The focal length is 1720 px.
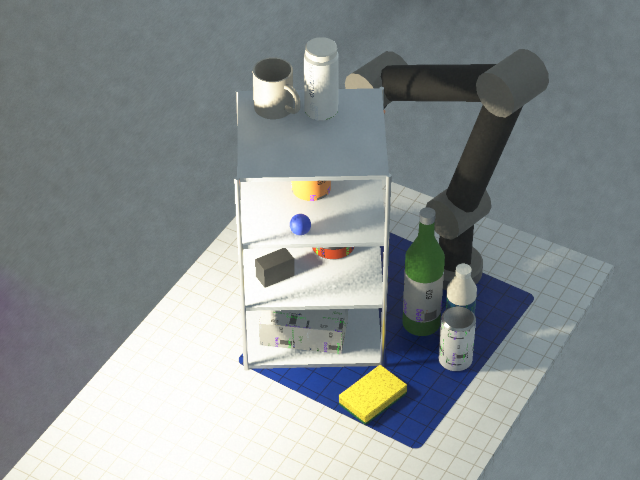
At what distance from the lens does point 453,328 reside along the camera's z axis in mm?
3270

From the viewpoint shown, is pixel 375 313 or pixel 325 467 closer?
pixel 325 467

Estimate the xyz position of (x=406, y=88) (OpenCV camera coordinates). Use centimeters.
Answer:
(16.3, -28.6, 324.1)

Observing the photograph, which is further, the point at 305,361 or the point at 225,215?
the point at 225,215

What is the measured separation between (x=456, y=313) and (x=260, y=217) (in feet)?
1.416

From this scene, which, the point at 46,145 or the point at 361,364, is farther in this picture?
the point at 46,145

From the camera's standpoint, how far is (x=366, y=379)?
3304mm

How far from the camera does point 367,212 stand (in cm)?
318.6

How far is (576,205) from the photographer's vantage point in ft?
16.333

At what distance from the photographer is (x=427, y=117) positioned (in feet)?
17.268

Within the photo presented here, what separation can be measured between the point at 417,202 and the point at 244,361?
60.0cm

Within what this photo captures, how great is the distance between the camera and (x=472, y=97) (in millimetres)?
3146

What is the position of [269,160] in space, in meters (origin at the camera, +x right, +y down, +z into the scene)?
(-0.089, -0.141, 3.043)

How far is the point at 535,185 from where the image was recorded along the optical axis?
198.44 inches

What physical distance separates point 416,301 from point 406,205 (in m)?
0.392

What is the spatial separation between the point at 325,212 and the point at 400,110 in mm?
2143

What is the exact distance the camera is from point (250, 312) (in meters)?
3.455
